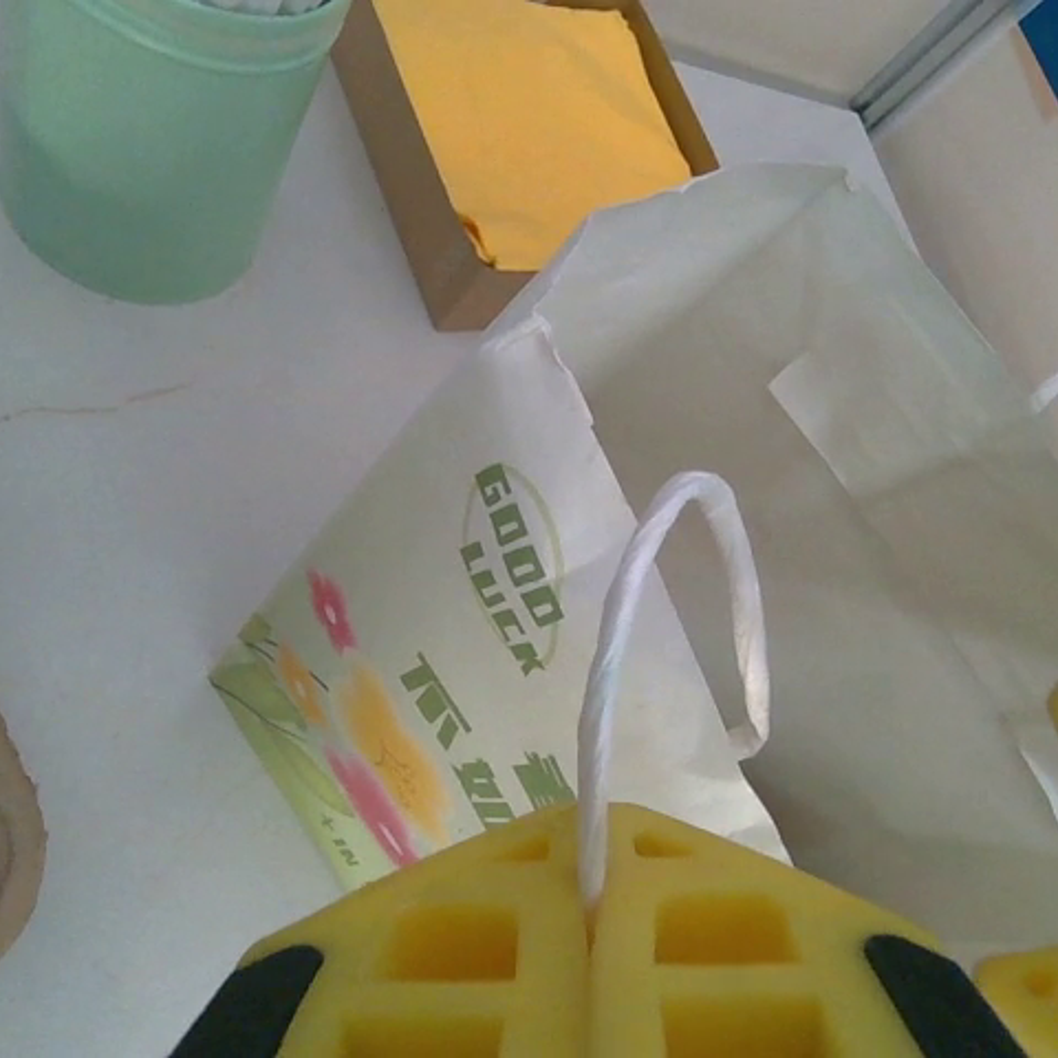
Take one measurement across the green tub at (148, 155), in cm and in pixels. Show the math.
True size ≈ 10.6 cm
Edge pixels: (1, 152), (289, 152)
Size in the image = 289 − 1 = 288 px
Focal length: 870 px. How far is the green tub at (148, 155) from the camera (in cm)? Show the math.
Distance from the camera = focal length × true size ÷ size in the image = 870 × 10.6 ÷ 288 = 32.0 cm
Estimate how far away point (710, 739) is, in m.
0.122
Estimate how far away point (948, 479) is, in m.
0.212
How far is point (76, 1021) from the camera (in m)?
0.275
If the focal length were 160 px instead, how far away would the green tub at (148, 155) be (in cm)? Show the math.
Distance from the camera = focal length × true size ÷ size in the image = 160 × 10.6 ÷ 288 = 5.9 cm
